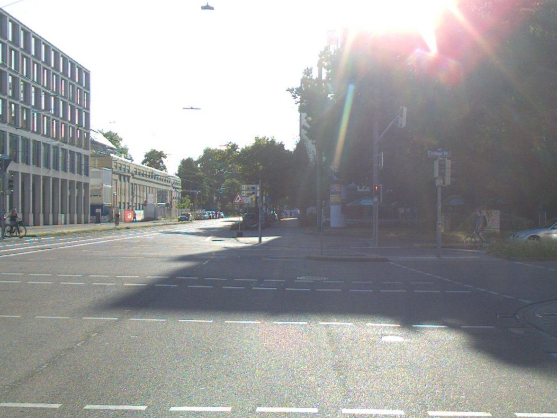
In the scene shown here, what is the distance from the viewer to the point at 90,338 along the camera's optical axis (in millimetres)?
9614

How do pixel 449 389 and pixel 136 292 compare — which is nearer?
pixel 449 389

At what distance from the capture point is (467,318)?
12.0 metres

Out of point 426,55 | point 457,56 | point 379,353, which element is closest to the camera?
point 379,353

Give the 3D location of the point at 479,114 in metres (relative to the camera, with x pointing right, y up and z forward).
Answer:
(11.12, 4.98, 41.86)

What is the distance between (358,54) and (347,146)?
6.21m

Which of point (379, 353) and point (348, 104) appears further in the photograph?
point (348, 104)

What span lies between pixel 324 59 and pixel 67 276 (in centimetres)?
3584

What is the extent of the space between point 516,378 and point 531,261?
16672 mm

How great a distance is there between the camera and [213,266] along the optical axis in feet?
71.7

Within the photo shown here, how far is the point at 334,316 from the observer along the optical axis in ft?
39.4

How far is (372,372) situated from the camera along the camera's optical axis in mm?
7807

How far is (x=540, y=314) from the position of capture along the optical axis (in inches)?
488

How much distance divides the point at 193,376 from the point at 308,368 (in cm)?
126

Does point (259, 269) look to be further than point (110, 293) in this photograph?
Yes

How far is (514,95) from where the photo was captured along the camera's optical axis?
1613 inches

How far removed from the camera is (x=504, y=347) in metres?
9.53

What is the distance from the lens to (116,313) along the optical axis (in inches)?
475

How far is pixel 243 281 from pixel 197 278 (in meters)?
1.14

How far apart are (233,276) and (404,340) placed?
961 centimetres

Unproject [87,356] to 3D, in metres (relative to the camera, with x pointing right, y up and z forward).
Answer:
(-2.09, -1.54, 8.51)

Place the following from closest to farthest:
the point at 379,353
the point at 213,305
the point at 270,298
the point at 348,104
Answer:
1. the point at 379,353
2. the point at 213,305
3. the point at 270,298
4. the point at 348,104

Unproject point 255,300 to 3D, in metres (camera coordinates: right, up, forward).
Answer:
(-0.42, -1.60, 14.03)
